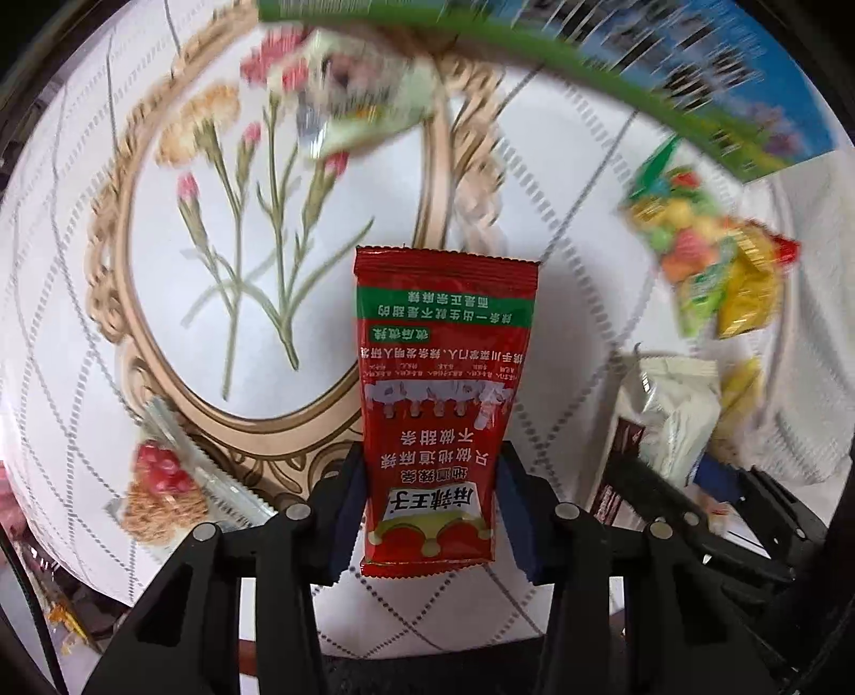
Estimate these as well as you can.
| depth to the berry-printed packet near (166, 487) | 0.112 m |
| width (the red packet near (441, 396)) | 0.048 m |
